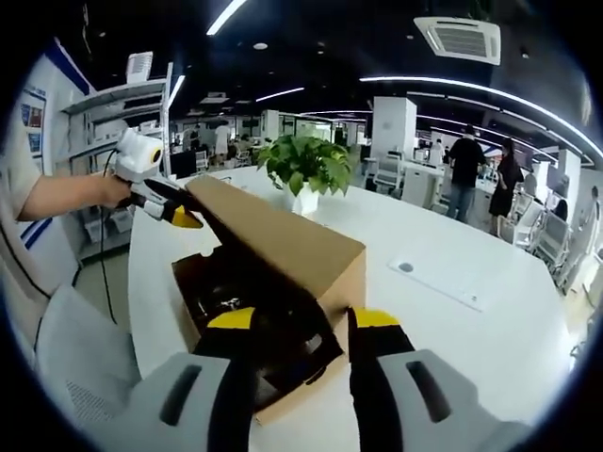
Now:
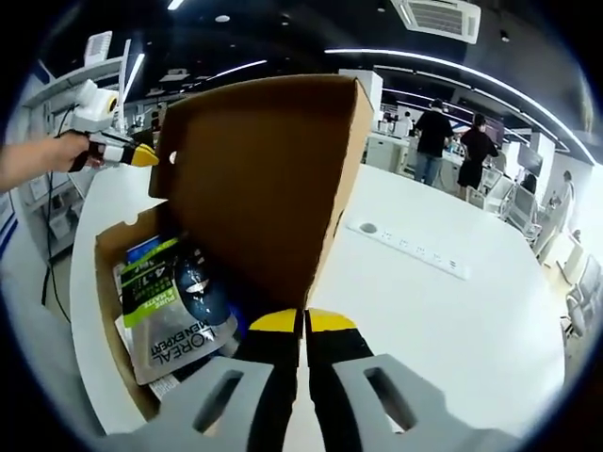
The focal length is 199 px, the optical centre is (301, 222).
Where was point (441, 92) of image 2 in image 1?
[472, 116]
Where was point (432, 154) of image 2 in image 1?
[466, 186]
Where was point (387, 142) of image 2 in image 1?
[423, 172]
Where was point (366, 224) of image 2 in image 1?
[403, 264]
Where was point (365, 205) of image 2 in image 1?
[403, 245]
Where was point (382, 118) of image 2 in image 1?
[417, 145]
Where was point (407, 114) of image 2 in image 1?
[440, 142]
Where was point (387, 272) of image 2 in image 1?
[419, 305]
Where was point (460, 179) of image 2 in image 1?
[491, 209]
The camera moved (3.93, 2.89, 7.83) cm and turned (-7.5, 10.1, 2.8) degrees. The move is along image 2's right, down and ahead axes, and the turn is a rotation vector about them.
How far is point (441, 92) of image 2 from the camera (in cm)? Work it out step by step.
In image 1: (472, 116)
Lens distortion: too large to triangulate
Depth ≈ 368.5 cm
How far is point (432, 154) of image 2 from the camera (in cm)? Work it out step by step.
In image 1: (466, 186)
Lens distortion: too large to triangulate
Depth ≈ 202.9 cm
